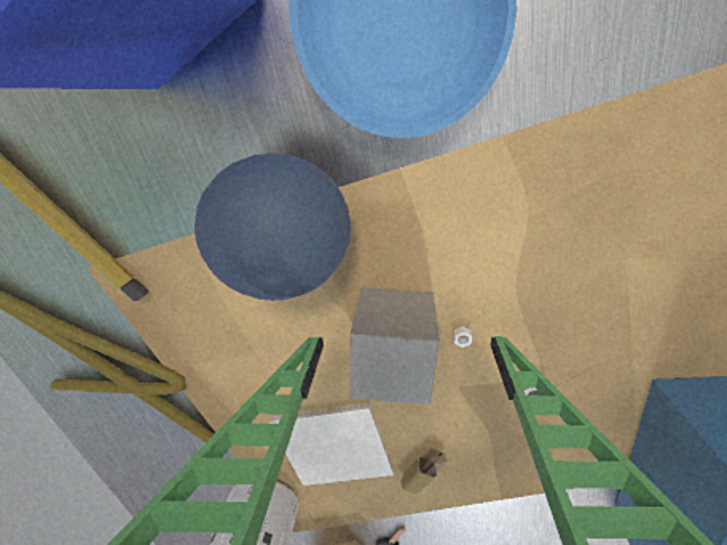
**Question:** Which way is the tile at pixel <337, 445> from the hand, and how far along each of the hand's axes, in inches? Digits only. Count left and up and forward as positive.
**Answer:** (1.8, -5.3, 2.0)

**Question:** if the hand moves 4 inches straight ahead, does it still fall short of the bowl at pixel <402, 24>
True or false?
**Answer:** false

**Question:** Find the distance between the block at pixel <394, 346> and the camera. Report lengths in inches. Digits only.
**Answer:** 5.9

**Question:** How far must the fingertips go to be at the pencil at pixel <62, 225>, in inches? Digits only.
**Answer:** 7.1

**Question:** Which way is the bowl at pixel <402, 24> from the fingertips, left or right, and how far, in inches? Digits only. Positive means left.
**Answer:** 0.1

